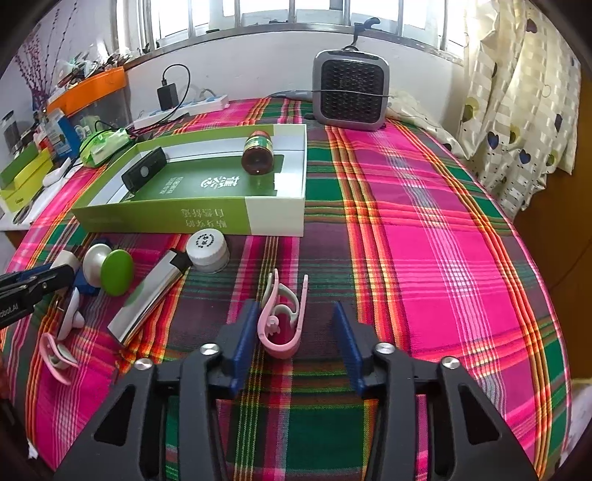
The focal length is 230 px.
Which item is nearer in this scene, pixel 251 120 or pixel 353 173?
pixel 353 173

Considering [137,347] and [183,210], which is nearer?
[137,347]

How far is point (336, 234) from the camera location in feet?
0.536

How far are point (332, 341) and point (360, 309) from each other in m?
0.026

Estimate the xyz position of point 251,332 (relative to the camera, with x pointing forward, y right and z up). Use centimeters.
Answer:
(9.4, -1.9, -3.7)

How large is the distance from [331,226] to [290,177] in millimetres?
73

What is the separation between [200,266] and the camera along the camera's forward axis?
13.5cm

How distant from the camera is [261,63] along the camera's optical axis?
43.1cm

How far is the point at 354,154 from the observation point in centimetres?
25.2

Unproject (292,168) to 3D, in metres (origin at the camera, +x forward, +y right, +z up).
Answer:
(0.223, -0.002, 0.082)

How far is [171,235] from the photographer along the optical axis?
0.541 feet

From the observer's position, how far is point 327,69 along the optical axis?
248 mm

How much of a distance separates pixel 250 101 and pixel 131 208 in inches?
18.28

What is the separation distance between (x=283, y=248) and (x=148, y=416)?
0.129 m

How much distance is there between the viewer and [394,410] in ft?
0.155

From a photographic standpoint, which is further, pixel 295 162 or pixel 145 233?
pixel 295 162

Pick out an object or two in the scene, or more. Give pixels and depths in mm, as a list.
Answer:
- grey heater [349,94]: 269 mm
- pink clip [281,346]: 98 mm
- green box tray [166,218]: 152 mm
- white cap [207,250]: 132 mm
- silver bar [148,300]: 117 mm
- green knob [111,270]: 113 mm

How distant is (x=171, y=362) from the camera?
0.070 meters
